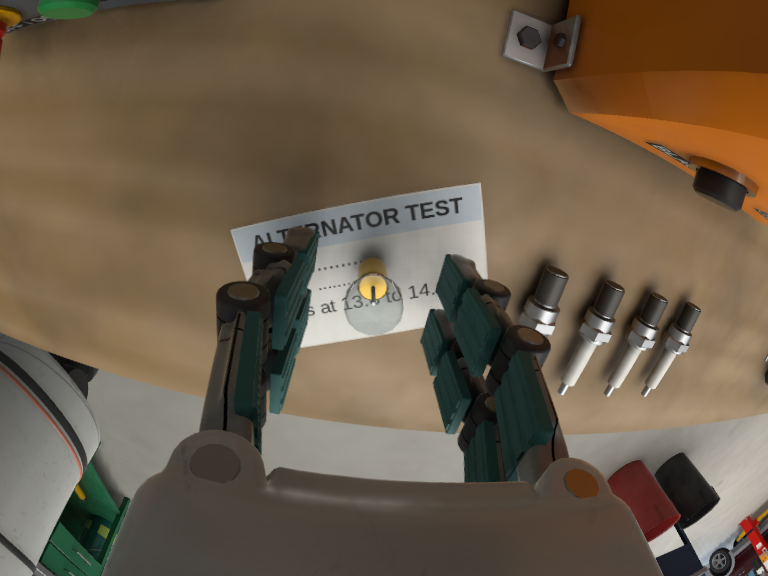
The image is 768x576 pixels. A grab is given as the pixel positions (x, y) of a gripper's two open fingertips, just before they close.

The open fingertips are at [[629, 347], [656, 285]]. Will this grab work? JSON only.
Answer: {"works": false, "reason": "finger_hits_object"}

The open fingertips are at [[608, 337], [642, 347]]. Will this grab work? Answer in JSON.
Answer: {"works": true}

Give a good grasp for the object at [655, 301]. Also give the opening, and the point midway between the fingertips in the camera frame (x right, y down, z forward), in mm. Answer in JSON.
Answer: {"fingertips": [[597, 351], [642, 359]], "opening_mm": 51, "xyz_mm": [168, 48, 219]}

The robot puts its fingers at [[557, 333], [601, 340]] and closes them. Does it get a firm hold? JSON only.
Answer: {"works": true}

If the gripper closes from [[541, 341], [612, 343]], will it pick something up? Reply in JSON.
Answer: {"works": true}

